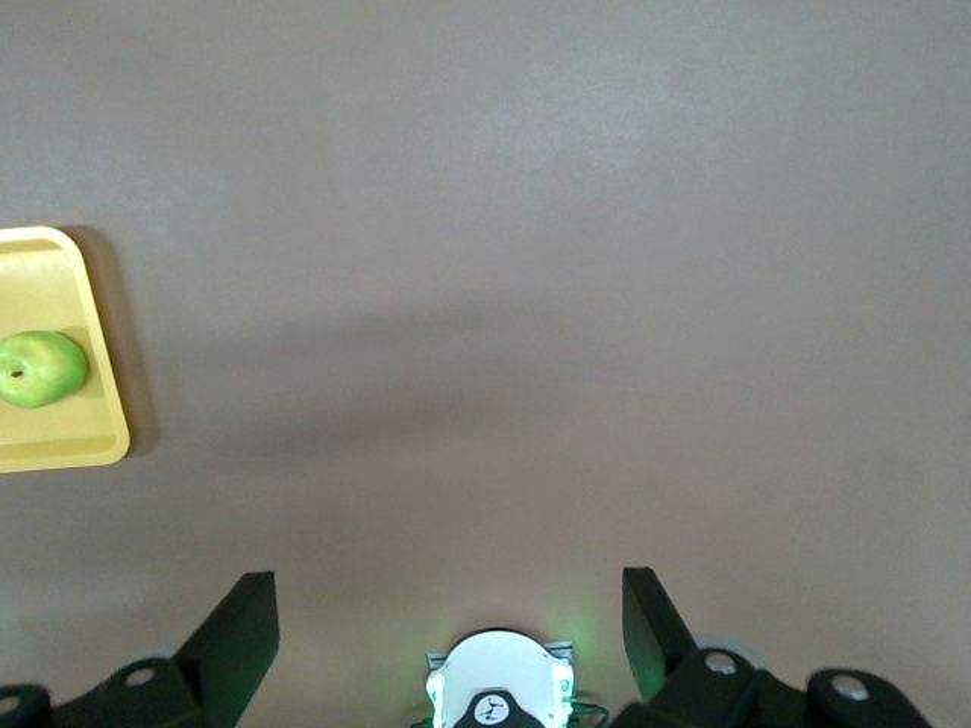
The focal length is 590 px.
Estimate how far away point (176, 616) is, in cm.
74.7
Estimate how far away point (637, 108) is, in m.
0.575
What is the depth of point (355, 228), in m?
0.612
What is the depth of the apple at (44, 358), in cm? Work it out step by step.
True span ≈ 7.7 cm
Opposite edges: (44, 331), (44, 405)
Span in the image = 405 - 331 = 74 px
Distance = focal length × true span / span in the image = 590 × 7.7 / 74 = 61.4 cm
